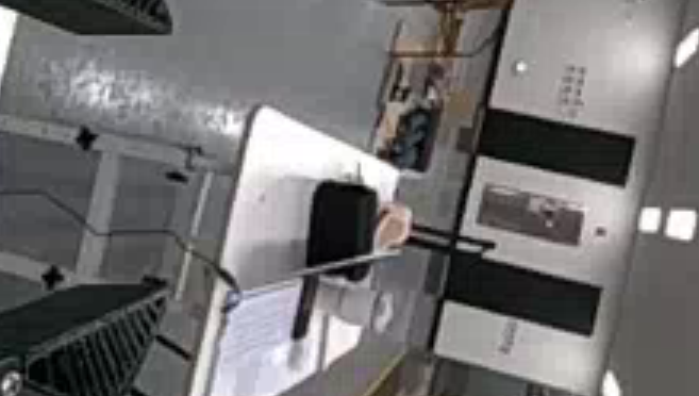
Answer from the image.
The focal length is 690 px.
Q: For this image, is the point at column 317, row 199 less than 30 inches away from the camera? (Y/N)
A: N
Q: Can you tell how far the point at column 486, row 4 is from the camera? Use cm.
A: 442.5
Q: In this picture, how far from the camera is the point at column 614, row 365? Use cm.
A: 891.0
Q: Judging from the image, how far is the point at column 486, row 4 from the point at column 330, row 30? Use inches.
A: 56.0
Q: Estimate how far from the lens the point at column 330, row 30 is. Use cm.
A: 349.9
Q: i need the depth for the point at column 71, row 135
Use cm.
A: 135.4
